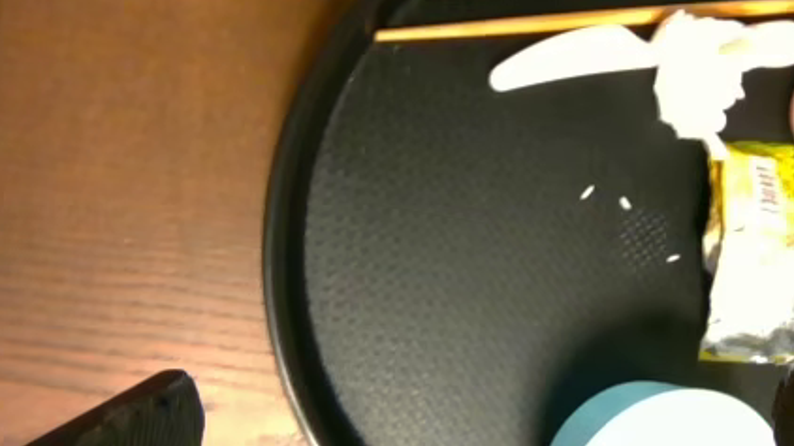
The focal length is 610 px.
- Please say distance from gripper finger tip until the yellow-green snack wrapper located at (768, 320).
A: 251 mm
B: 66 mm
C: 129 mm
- A: 251 mm
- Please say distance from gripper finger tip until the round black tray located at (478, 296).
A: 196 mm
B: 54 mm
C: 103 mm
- A: 196 mm
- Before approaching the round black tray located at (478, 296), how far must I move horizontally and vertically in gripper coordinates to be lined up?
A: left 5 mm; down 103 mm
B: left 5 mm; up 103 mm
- A: left 5 mm; down 103 mm
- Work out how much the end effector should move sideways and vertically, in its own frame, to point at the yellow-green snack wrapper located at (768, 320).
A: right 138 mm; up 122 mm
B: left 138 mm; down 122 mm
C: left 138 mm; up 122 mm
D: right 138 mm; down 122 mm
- D: right 138 mm; down 122 mm
